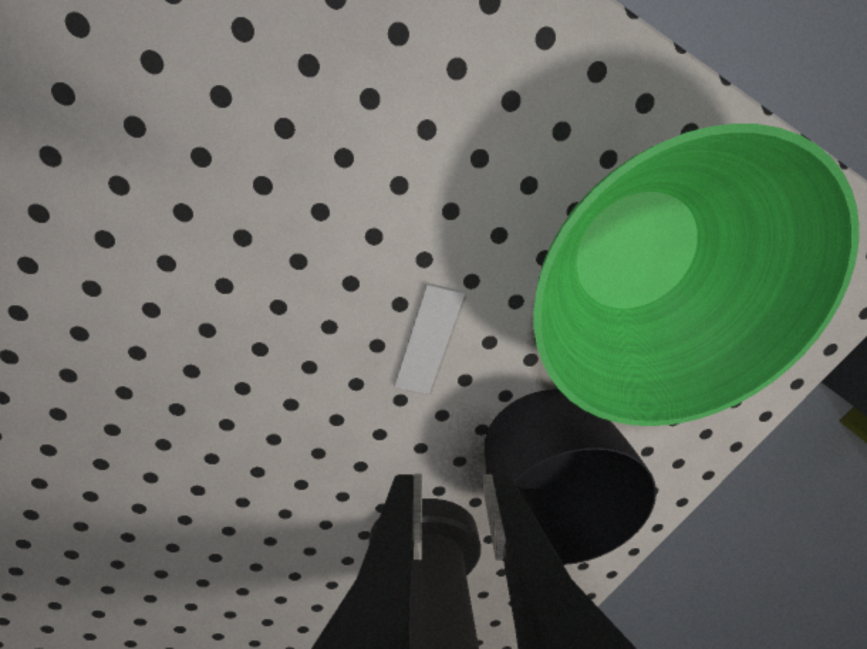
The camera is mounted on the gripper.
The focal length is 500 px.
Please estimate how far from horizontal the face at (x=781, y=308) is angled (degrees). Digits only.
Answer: 60
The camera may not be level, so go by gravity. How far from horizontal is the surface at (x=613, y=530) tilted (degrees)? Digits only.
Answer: 88
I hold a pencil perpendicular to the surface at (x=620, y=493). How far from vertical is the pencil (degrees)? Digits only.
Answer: 85
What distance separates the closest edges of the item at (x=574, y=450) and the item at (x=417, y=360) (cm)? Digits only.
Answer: 5.4
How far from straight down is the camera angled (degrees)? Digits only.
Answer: 29
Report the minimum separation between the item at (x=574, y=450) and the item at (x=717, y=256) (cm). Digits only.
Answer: 1.9
